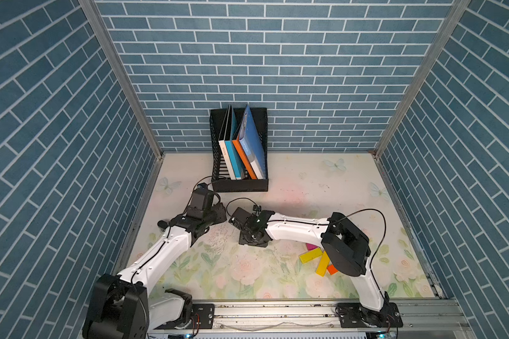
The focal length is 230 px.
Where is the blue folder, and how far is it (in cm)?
(250, 143), 90.3 cm
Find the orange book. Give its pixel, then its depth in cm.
(252, 176), 101.3 cm
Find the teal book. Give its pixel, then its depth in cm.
(234, 153), 89.8 cm
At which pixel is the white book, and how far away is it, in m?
(223, 146), 0.862 m
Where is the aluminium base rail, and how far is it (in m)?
(296, 315), 0.769 m
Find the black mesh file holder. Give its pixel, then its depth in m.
(220, 179), 1.124 m
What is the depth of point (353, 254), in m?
0.523
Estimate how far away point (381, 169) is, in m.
1.238
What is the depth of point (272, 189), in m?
1.087
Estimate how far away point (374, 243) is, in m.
0.922
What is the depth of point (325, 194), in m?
1.082
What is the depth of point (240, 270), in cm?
85.3
